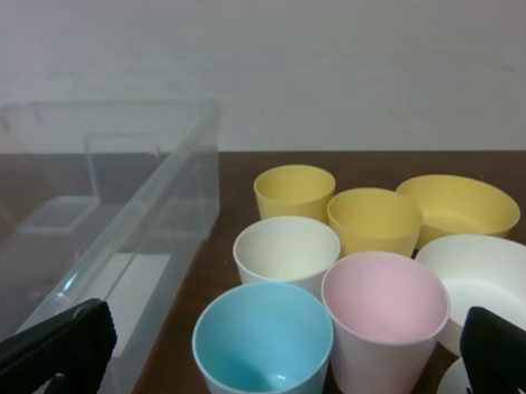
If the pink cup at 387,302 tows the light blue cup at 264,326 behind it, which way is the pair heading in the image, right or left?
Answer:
right
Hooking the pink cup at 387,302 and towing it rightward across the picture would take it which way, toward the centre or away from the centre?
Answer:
away from the centre
